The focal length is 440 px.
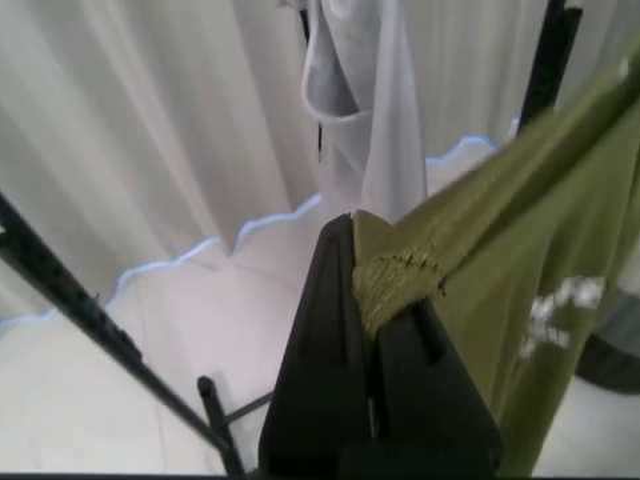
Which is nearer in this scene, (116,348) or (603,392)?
(116,348)

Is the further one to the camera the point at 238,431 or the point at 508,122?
the point at 508,122

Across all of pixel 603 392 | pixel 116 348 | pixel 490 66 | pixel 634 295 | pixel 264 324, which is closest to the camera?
pixel 116 348

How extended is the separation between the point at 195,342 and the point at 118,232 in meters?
0.40

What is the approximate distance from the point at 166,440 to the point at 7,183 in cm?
70.7

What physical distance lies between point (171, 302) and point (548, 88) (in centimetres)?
108.3

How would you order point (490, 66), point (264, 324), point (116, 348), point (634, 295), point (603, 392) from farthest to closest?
point (490, 66), point (264, 324), point (603, 392), point (634, 295), point (116, 348)

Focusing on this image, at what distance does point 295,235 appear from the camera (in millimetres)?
1396

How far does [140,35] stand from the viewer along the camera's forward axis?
939 millimetres

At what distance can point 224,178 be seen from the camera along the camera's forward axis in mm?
1278

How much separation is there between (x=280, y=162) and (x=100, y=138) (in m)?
0.49

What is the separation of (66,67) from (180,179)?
0.39m

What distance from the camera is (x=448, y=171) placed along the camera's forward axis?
1514 mm

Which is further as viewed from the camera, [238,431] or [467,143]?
[467,143]

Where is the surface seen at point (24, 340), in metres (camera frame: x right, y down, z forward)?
(-0.858, 0.293, 1.242)

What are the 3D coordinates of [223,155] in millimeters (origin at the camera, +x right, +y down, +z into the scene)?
(-274, -241, 1234)

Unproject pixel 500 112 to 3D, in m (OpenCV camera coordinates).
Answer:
(0.621, -0.438, 1.494)

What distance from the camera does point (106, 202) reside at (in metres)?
1.18

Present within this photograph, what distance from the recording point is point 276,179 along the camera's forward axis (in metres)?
1.35

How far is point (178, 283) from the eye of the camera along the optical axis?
132.4cm

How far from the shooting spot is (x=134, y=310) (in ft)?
4.19

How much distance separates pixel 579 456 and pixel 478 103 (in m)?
1.09

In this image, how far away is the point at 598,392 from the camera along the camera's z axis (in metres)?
0.95
